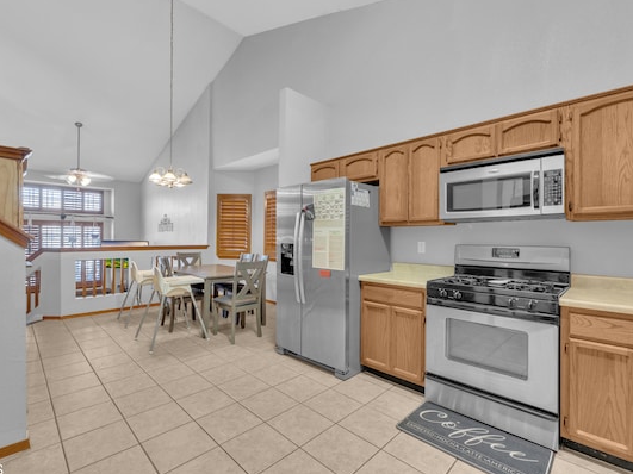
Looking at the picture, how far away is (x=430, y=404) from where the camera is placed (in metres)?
2.46

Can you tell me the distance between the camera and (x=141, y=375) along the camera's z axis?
2783 mm

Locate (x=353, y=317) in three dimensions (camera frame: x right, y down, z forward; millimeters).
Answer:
(323, 718, 2927)

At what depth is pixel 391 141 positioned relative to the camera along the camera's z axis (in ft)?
11.5

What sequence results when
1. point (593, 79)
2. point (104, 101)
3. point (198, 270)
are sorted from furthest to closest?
point (104, 101) > point (198, 270) > point (593, 79)

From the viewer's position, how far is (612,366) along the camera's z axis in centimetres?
180

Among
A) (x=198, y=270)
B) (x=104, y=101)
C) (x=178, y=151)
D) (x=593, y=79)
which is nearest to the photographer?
(x=593, y=79)

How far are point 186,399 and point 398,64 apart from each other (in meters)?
3.68

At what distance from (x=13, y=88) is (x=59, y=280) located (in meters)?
3.72

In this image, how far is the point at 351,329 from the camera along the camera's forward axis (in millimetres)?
2905

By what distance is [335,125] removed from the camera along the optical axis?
4.05 m

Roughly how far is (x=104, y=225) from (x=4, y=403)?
8.68m

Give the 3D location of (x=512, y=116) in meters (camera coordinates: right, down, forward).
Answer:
(1.38, -0.86, 2.40)

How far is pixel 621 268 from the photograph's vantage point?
2298mm

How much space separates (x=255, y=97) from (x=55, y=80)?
136 inches

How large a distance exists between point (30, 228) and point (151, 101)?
5069mm

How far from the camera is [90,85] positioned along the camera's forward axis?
565 centimetres

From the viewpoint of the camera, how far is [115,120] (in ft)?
21.8

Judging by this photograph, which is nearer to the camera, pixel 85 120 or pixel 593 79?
pixel 593 79

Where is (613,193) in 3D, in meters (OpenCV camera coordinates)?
(1.77, -0.26, 2.05)

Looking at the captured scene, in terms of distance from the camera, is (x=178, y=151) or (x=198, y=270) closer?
(x=198, y=270)

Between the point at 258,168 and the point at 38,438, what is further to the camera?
the point at 258,168

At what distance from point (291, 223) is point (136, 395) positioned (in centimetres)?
195
